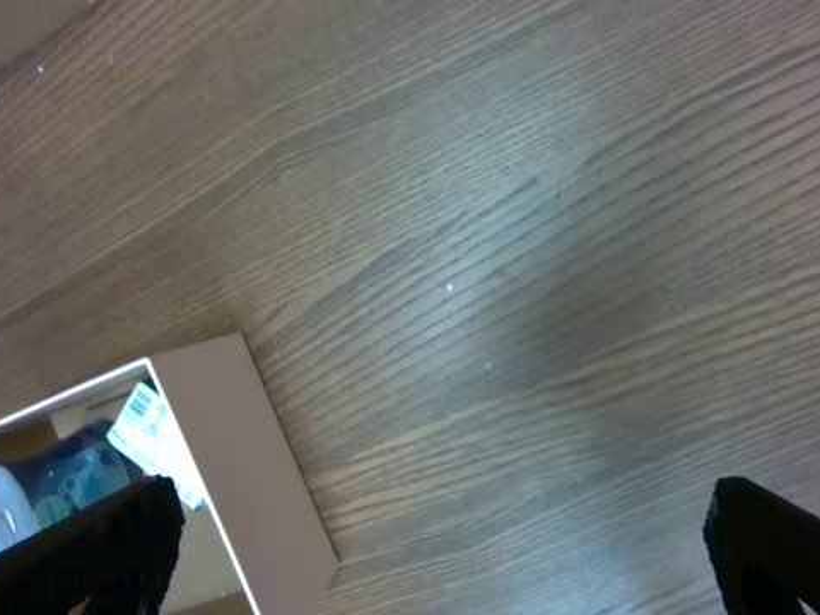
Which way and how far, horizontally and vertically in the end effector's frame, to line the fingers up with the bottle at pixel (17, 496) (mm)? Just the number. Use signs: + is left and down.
[+253, +171]
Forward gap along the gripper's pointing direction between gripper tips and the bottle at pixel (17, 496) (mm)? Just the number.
180
